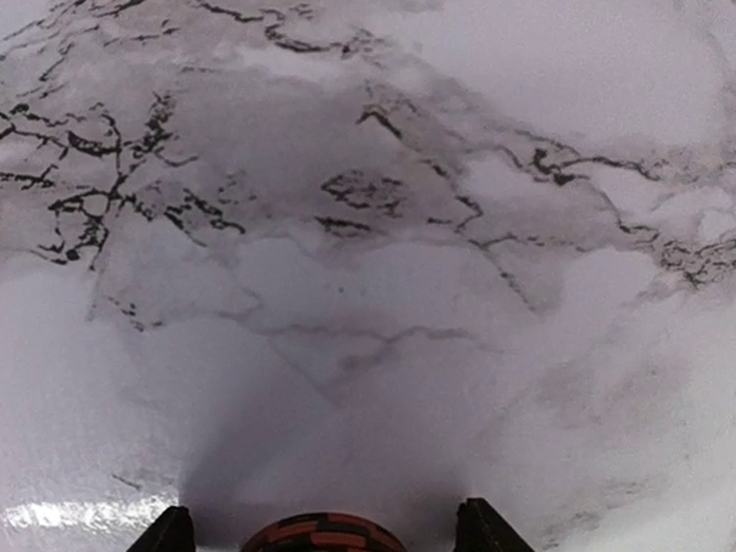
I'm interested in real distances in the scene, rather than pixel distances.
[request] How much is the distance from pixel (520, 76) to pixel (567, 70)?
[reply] Approximately 1.1 cm.
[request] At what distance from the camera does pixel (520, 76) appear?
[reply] Approximately 8.7 cm.
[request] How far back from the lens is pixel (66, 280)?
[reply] Approximately 8.3 cm.
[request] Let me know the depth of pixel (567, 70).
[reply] Approximately 8.8 cm.
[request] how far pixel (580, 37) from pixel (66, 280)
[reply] Approximately 11.3 cm.
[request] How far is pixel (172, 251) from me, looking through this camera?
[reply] Approximately 8.4 cm.
